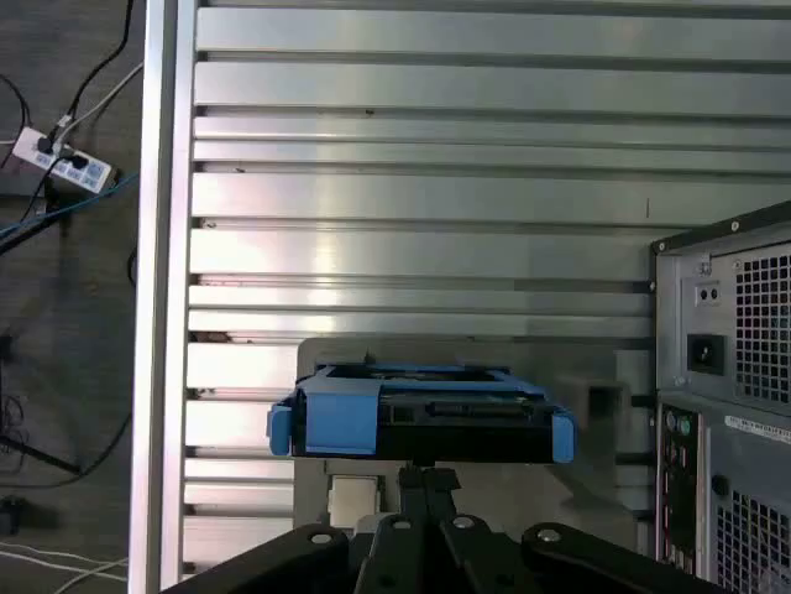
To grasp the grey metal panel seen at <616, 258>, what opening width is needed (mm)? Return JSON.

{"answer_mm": 29}

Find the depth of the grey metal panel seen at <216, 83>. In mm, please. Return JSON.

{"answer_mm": 349}

